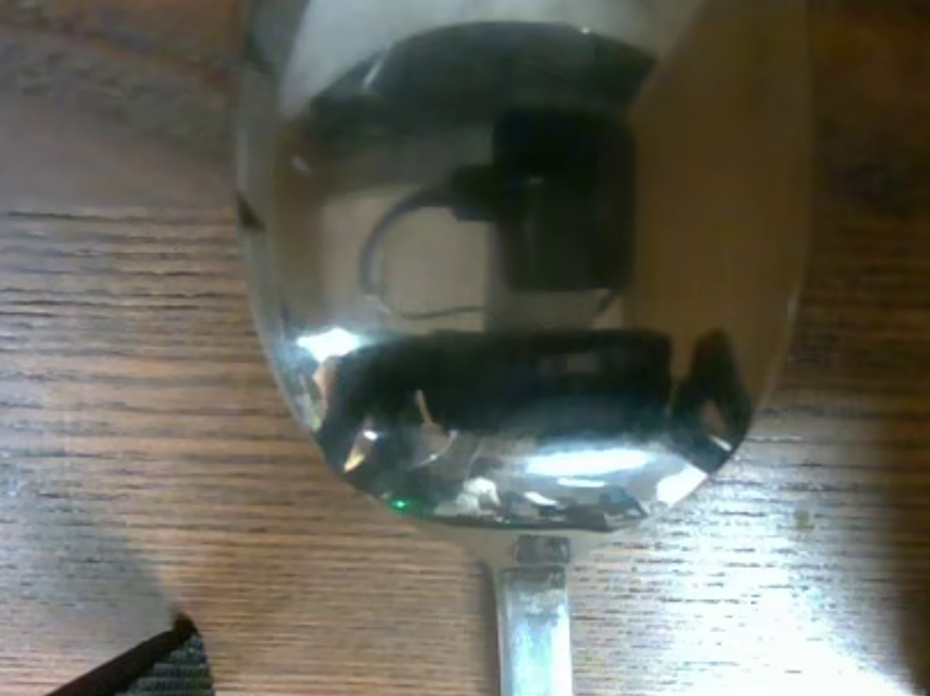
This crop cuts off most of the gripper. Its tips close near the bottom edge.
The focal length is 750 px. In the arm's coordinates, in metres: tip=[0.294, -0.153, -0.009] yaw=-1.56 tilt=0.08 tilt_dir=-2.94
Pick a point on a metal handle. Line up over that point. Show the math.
Metal handle: pixel (533, 591)
Spot straight below the gripper: (559, 670)
Gap right in the picture ~ -0.003 m
Gap up in the picture ~ 0.013 m
Picture right, in the arm's axes = (cos(yaw), sin(yaw)) = (cos(-1.56), sin(-1.56)) = (0.011, -1.000)
Picture up, in the arm's axes = (-sin(yaw), cos(yaw)) = (1.000, 0.011)
Move = gap right * picture right + gap up * picture up = -0.003 * (0.011, -1.000) + 0.013 * (1.000, 0.011) = (0.013, 0.003) m
Target = tip + move = (0.294, -0.153) + (0.013, 0.003) = (0.307, -0.150) m
Length of the move = sqrt(0.013**2 + 0.003**2) = 0.013 m
Already lined up (within 0.02 m)? 0.013 < 0.02, so yes
